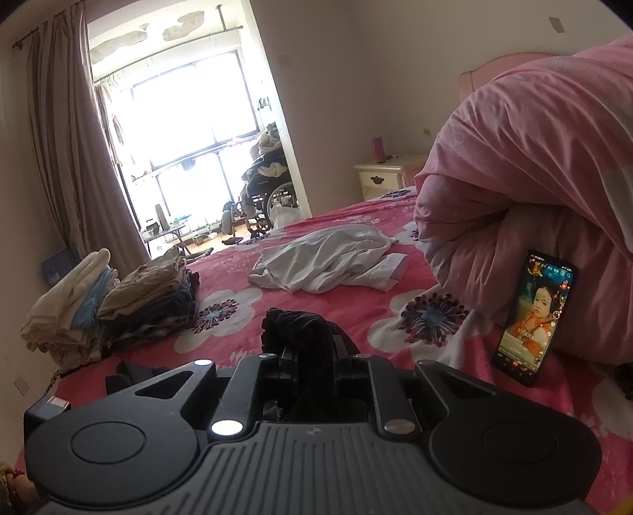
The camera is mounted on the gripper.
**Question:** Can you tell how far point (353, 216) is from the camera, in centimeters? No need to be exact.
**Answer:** Approx. 106 centimeters

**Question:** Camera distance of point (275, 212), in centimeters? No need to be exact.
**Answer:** Approx. 232 centimeters

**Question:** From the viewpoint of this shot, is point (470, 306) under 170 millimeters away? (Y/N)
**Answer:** N

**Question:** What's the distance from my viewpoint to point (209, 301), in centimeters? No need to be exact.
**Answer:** Approx. 74 centimeters

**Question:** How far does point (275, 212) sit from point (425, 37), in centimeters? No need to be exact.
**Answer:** Approx. 170 centimeters

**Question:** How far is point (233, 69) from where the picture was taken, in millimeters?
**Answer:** Approx. 2840 millimeters

